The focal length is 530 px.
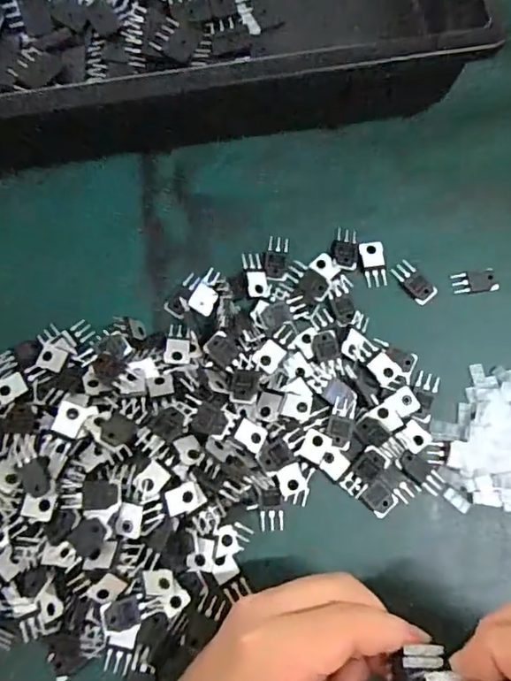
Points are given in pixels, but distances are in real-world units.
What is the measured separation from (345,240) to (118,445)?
0.655ft

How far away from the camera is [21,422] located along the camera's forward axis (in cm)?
30.3

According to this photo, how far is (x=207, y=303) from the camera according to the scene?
0.347 meters

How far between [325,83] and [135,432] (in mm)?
283

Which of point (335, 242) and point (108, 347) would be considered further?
point (335, 242)

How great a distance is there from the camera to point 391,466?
32.0 centimetres

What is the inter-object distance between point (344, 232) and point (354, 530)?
7.63 inches

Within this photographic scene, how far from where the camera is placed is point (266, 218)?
371 millimetres

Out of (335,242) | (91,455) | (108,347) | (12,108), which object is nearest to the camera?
(91,455)

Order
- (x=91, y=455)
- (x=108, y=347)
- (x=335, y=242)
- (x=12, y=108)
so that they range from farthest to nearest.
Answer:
1. (x=12, y=108)
2. (x=335, y=242)
3. (x=108, y=347)
4. (x=91, y=455)

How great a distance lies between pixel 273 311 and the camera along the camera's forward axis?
1.120 feet

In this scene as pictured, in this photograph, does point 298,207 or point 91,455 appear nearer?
point 91,455

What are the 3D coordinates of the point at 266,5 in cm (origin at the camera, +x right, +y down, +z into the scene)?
(0.9, -26.0, 41.5)

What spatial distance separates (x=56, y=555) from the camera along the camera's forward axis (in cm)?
28.8

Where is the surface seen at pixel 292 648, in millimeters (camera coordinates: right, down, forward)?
(16, 132, 228)

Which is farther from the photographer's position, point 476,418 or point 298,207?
point 298,207

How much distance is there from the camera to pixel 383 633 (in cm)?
24.1

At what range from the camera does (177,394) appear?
31.3cm

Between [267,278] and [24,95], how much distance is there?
0.229 meters

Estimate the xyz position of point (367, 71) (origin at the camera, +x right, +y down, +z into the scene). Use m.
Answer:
(0.081, -0.195, 0.387)

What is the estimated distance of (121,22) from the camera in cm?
40.3

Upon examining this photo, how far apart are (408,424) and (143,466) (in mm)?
159

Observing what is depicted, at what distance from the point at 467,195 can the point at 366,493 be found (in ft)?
0.709
